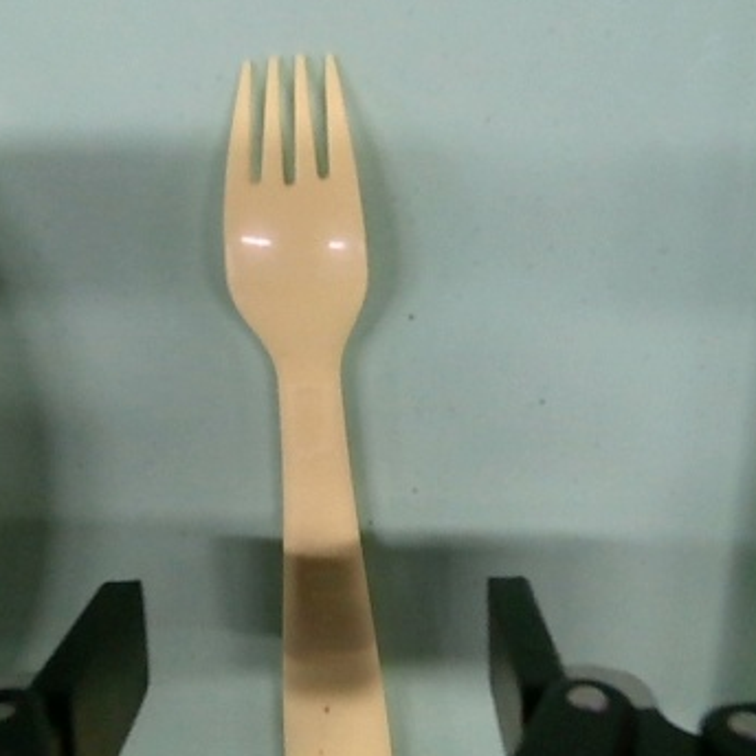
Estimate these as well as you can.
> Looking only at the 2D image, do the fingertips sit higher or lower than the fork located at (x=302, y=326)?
lower
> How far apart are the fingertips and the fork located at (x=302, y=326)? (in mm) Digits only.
57
